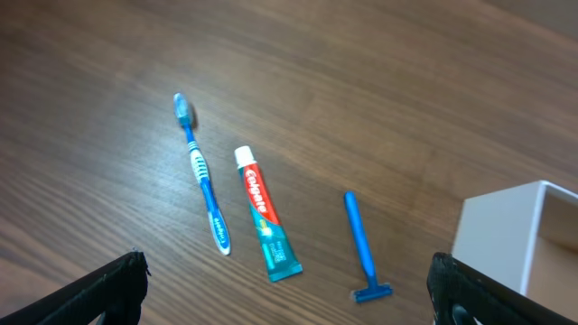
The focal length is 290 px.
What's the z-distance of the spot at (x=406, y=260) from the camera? About 32.3 centimetres.
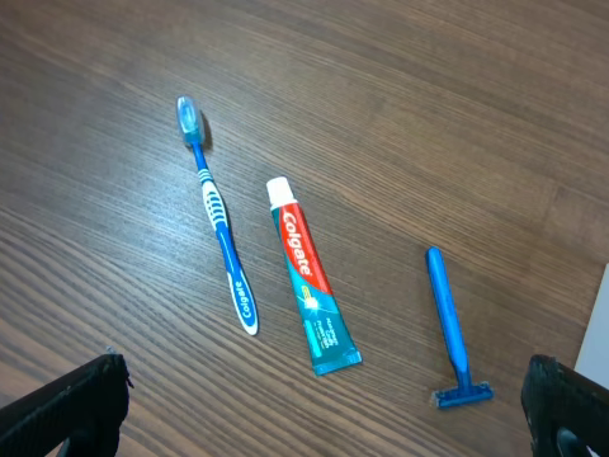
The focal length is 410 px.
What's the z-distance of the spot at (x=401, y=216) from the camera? About 32.3 centimetres.
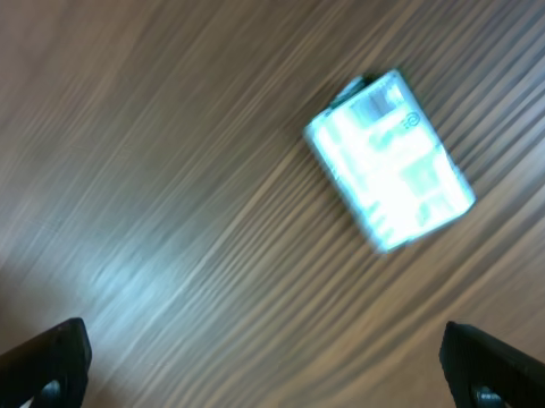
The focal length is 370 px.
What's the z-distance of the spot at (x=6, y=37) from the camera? About 25.0 centimetres.
